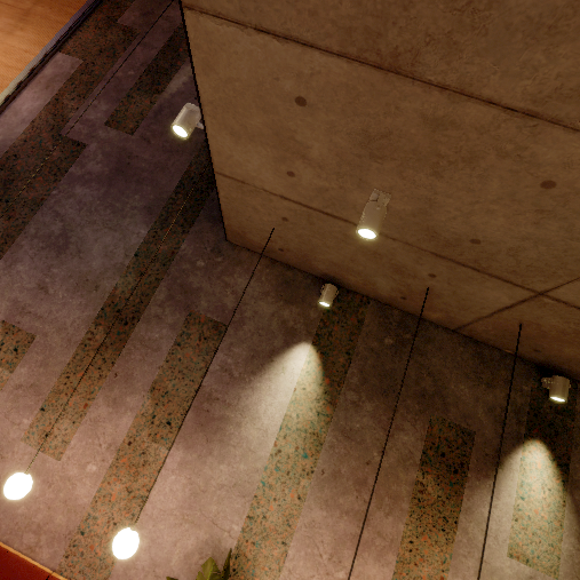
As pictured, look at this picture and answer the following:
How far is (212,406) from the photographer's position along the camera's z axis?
162 inches

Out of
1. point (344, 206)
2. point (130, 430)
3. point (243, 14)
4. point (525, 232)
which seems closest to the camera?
point (243, 14)

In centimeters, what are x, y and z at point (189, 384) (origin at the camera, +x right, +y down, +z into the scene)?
(-115, 106, 416)

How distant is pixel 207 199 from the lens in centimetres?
490

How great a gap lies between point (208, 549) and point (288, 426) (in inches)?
54.0

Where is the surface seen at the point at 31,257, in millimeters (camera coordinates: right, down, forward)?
(-3304, -414, 4448)

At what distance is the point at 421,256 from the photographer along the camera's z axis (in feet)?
10.9

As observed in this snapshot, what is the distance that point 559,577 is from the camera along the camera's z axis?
3.94 m

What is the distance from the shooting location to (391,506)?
13.1ft

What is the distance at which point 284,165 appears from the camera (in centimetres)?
283

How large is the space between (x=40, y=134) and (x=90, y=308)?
2881 millimetres

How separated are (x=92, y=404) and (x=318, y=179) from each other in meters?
3.43

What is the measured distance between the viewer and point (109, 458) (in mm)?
3875

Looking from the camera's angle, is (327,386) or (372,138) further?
(327,386)

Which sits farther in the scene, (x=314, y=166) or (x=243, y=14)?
(x=314, y=166)

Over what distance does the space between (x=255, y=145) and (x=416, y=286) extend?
2212 mm

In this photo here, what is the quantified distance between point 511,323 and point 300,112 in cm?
302

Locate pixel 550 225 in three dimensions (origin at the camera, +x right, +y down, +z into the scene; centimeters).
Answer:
(165, -42, 242)

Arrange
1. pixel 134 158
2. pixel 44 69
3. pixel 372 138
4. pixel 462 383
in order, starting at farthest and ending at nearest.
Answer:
pixel 44 69 > pixel 134 158 > pixel 462 383 > pixel 372 138

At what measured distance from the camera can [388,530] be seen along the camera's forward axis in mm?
3919

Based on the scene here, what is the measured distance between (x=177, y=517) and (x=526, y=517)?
3.55m

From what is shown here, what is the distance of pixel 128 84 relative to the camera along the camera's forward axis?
5.41 meters

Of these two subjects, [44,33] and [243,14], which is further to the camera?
[44,33]
